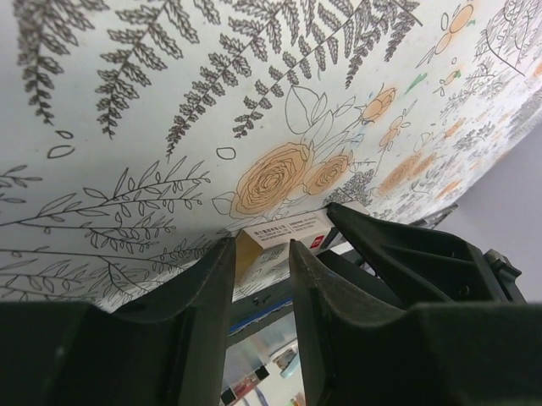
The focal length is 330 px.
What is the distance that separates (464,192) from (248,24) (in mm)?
695

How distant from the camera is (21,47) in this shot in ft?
0.170

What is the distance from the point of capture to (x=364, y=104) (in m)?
0.134

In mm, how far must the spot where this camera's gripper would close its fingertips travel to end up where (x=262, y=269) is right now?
21

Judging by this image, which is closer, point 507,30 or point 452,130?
point 507,30

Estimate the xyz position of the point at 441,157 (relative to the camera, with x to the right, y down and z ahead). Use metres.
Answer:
(0.158, -0.043, 0.293)

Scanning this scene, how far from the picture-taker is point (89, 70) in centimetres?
6.0

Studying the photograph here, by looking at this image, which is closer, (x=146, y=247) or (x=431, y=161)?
(x=146, y=247)

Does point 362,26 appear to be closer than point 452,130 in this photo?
Yes

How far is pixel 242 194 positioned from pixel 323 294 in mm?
57

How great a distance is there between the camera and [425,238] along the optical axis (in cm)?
18.9

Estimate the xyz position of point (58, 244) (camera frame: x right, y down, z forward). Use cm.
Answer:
(-5.5, 1.0, 8.8)

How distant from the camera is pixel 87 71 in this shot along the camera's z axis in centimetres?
6.0

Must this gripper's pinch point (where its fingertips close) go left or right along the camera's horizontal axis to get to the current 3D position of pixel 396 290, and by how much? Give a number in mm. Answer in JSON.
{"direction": "right", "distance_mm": 66}

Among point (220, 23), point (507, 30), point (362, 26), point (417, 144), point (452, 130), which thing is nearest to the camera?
point (220, 23)

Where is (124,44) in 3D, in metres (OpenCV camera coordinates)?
(-0.026, -0.030, 0.061)

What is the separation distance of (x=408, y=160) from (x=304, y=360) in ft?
0.594

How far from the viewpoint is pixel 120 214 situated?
0.094 meters

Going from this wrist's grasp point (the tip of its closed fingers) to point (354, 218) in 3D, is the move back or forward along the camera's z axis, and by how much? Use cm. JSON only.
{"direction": "forward", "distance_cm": 4.0}

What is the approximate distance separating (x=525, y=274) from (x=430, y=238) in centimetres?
61.9

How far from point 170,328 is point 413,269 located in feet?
0.503

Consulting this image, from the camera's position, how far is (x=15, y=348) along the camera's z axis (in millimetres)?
31

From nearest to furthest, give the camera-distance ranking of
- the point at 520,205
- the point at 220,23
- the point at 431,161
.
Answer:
the point at 220,23, the point at 431,161, the point at 520,205

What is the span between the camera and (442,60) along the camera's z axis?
148mm

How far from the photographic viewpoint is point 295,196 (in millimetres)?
159

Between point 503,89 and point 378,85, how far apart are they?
0.616ft

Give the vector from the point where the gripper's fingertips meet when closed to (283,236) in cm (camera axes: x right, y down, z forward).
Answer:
(1.0, -0.4, 0.7)
